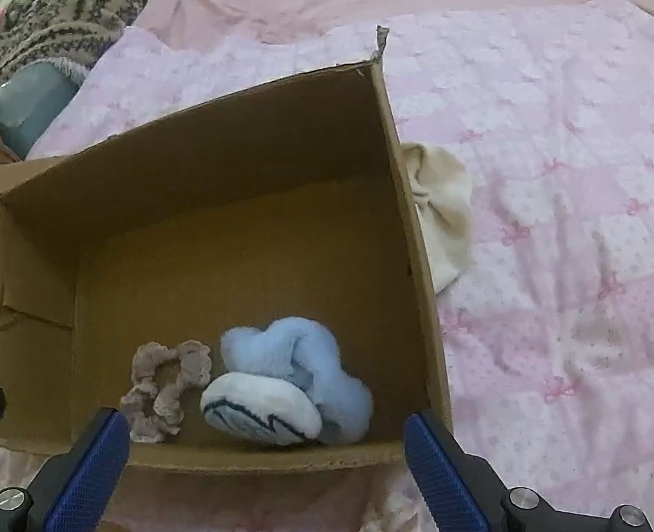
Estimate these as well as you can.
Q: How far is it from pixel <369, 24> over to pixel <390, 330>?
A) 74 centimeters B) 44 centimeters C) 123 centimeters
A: A
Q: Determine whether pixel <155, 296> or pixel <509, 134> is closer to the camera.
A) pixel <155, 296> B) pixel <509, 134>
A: A
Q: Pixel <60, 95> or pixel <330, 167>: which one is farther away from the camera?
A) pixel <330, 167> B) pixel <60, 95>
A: B
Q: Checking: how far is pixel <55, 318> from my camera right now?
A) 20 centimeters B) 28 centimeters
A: B
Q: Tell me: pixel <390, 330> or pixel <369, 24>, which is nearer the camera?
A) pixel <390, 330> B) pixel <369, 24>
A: A
